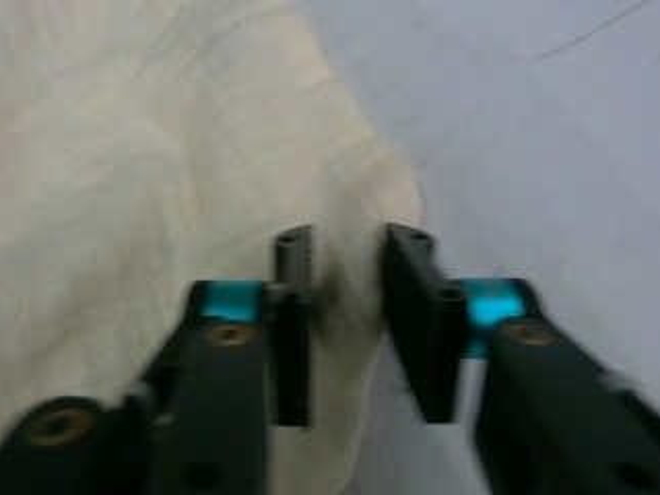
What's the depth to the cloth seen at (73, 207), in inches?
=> about 4.7 inches
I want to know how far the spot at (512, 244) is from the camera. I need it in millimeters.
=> about 118 millimeters
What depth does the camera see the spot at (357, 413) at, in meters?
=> about 0.091 meters
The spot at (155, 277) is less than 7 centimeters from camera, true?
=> no
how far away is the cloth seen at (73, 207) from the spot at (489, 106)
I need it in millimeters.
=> about 122 millimeters
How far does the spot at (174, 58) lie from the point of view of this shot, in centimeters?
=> about 15.0 centimeters
